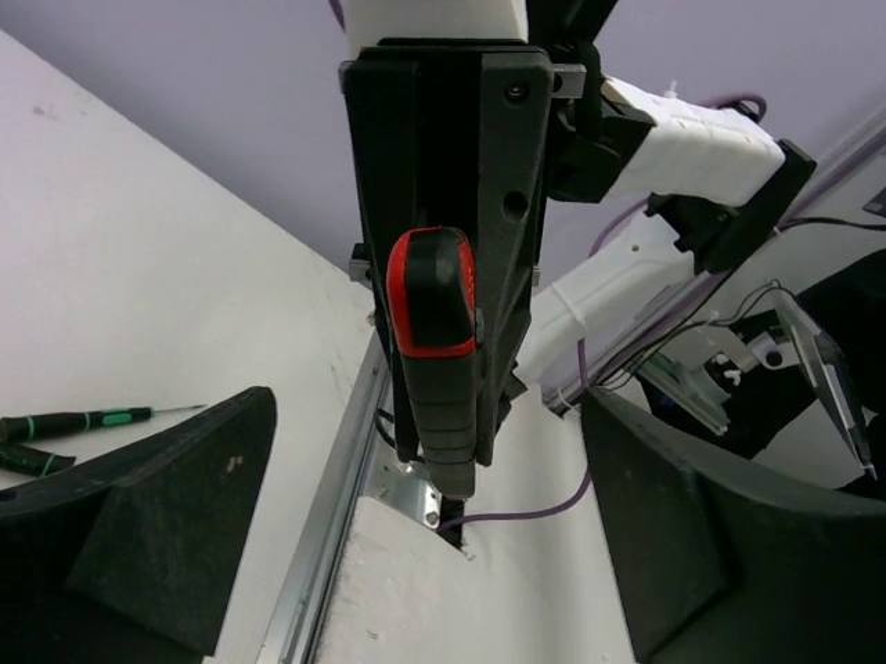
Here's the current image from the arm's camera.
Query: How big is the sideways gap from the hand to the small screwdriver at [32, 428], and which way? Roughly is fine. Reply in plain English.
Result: 0.27 meters left, roughly.
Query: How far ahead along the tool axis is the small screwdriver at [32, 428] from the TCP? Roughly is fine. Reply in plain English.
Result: It's 0.10 meters.
